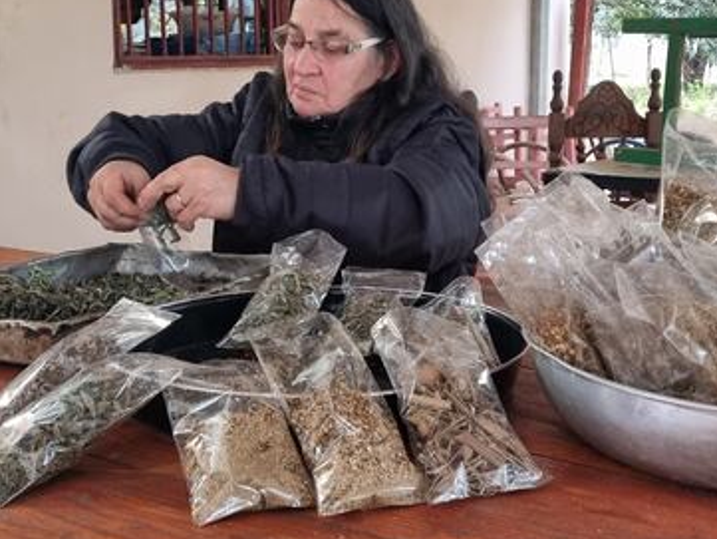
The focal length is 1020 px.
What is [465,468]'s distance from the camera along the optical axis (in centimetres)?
69

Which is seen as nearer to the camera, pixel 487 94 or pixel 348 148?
pixel 348 148

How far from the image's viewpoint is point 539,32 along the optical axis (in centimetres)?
571

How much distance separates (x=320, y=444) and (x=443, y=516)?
10 cm

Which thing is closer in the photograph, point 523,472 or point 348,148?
point 523,472

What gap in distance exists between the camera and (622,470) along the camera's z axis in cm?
73

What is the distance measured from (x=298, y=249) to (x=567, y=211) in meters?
0.30

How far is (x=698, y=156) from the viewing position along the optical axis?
0.85m

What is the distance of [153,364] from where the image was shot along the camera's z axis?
76 cm

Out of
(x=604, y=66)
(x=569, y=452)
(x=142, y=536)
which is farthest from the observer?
(x=604, y=66)

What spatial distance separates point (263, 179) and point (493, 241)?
464 millimetres

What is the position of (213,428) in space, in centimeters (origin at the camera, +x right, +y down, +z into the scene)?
(-10, 11, 70)

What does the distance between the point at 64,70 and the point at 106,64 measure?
0.53 feet

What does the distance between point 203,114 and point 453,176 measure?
1.98 feet

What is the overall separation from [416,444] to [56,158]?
2666 mm

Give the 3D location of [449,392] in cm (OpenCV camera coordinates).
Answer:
(7, 9, 72)

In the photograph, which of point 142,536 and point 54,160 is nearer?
point 142,536

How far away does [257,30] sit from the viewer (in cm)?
382

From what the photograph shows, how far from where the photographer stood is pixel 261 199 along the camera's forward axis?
1.19 meters

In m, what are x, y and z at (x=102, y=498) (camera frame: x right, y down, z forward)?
(-0.18, 0.16, 0.71)

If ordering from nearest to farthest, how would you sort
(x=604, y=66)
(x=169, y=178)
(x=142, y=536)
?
(x=142, y=536) → (x=169, y=178) → (x=604, y=66)

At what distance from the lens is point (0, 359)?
1.02 m

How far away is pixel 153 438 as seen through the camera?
2.70 feet
